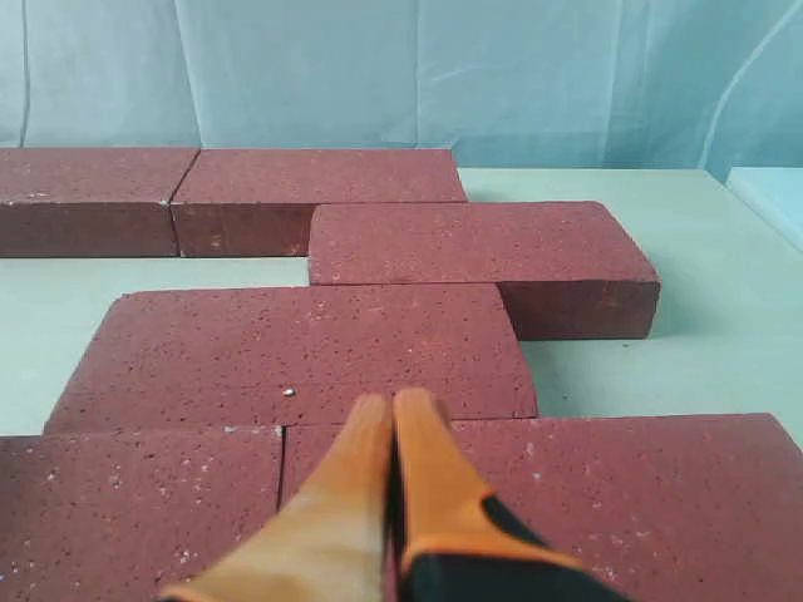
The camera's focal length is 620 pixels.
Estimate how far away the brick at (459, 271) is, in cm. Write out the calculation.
Real size ~ 22.8 cm
Opposite edges: (310, 274), (652, 269)
Apparent size = sqrt((652 - 310)**2 + (274 - 269)**2) = 342 px
Depth = focal length * real size / apparent size = 620 * 22.8 / 342 = 41.3 cm
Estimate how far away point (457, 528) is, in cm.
7.4
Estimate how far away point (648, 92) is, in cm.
68.6
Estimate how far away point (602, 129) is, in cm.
70.8
